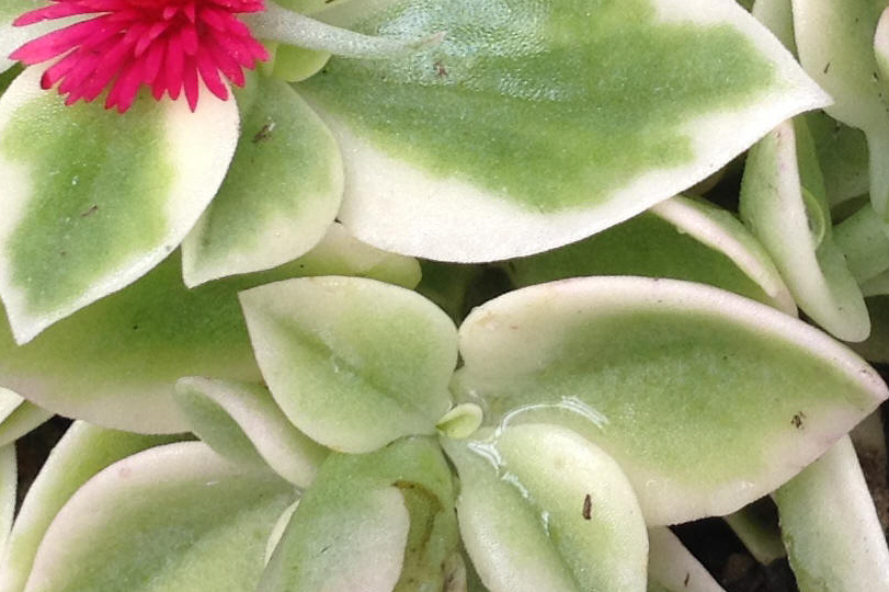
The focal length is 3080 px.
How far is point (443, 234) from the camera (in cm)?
26.4
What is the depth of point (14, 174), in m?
0.26
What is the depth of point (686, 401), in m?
0.27
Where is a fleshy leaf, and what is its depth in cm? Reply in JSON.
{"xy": [539, 88], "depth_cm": 26.9}
